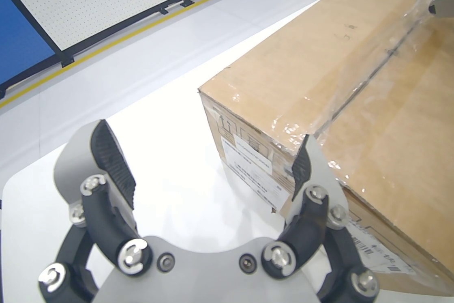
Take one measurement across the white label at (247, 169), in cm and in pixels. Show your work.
Physical span ≈ 9.9 cm
Endpoints: (222, 145), (283, 203)
Span in the image = √((283 - 222)² + (203 - 145)²) = 84 px
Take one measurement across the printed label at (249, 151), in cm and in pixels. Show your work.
Physical span ≈ 4.7 cm
Endpoints: (234, 140), (272, 169)
Span in the image = √((272 - 234)² + (169 - 140)²) = 48 px
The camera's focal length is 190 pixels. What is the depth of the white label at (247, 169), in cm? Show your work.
Depth = focal length × physical span / span in the image = 190 × 9.9 / 84 = 22.4 cm
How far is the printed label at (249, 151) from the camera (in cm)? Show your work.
Depth = focal length × physical span / span in the image = 190 × 4.7 / 48 = 18.6 cm
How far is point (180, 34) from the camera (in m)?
1.873
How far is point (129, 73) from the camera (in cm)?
166.0
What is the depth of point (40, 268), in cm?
28.1
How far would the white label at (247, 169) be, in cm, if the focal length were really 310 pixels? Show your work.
Depth = focal length × physical span / span in the image = 310 × 9.9 / 84 = 36.5 cm
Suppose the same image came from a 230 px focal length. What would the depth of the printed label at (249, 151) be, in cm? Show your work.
Depth = focal length × physical span / span in the image = 230 × 4.7 / 48 = 22.5 cm
